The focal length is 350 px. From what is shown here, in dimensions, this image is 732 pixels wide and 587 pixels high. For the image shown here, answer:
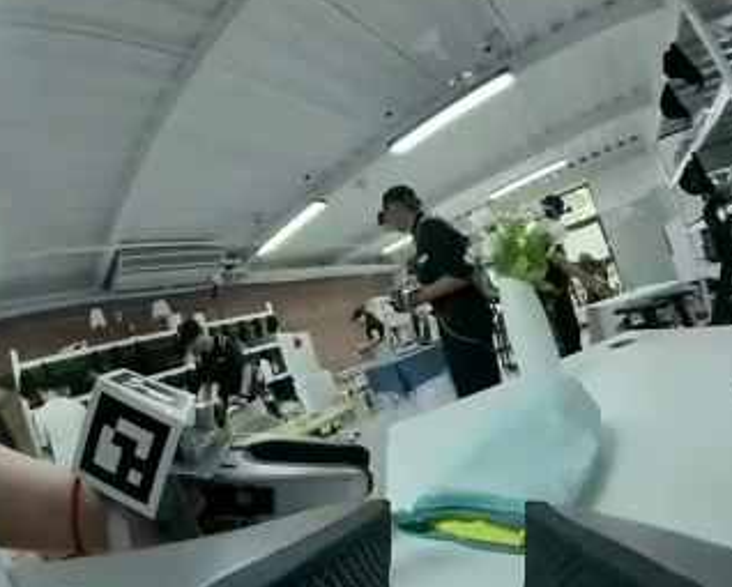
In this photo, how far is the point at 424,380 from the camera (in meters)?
2.586

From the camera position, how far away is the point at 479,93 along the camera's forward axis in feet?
7.954

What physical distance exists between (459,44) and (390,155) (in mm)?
1507

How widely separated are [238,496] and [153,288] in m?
4.826

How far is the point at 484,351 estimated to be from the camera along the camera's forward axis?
1544mm

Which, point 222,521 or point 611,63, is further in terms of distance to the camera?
point 611,63

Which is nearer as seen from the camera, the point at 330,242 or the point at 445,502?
the point at 445,502

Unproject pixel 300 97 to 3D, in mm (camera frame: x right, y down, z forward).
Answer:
(-546, -1489, 2598)

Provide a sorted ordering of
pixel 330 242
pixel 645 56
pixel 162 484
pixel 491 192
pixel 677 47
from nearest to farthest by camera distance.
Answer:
pixel 162 484
pixel 677 47
pixel 645 56
pixel 491 192
pixel 330 242

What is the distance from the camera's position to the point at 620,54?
2469mm

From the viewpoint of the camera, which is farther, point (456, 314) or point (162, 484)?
point (456, 314)

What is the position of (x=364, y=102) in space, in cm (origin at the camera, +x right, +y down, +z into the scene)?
(-6.3, -160.8, 284.3)

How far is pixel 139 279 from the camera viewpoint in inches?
161.96

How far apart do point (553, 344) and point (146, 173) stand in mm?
3347

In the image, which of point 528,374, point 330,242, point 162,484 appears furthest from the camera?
point 330,242

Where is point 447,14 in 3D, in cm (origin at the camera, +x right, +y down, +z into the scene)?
(44.8, -192.7, 205.5)

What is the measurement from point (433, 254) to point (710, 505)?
1.502 meters

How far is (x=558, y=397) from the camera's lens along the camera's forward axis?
27.3cm

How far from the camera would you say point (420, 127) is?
2.755 metres

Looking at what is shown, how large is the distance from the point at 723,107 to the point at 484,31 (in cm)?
190.4

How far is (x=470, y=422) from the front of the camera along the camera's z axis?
0.503m

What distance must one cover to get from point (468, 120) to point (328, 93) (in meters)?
1.553

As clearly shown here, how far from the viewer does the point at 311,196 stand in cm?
401.1
